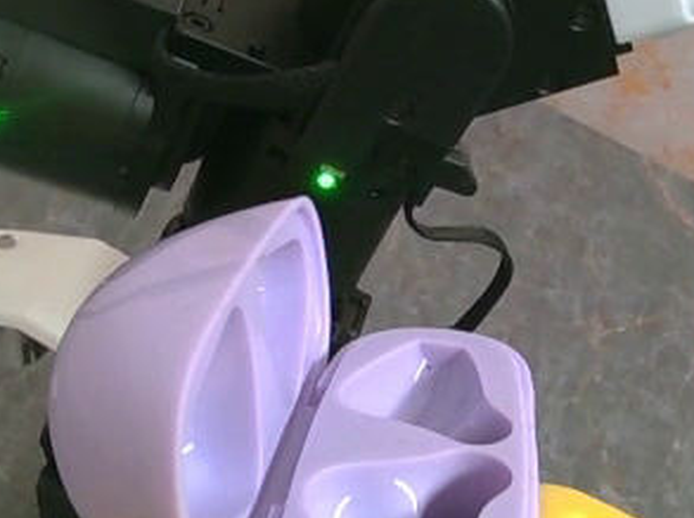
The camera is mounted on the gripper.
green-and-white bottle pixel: Not in view.
